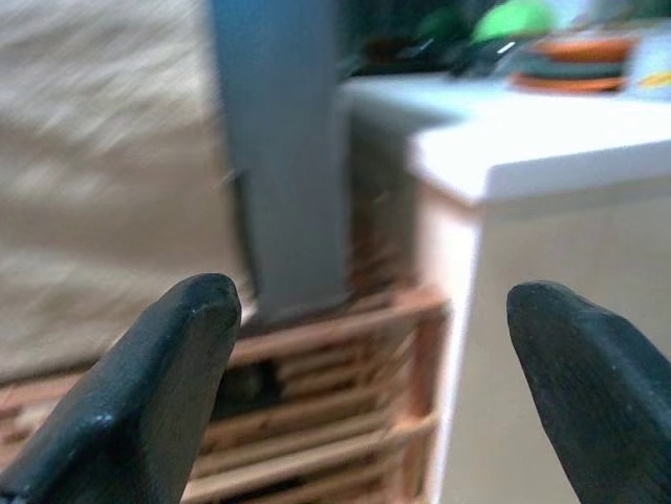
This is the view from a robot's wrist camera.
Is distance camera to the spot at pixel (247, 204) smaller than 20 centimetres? Nope
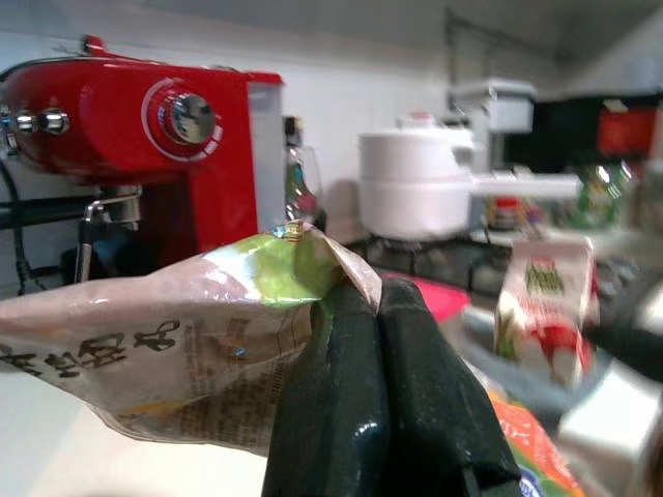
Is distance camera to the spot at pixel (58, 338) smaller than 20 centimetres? Yep
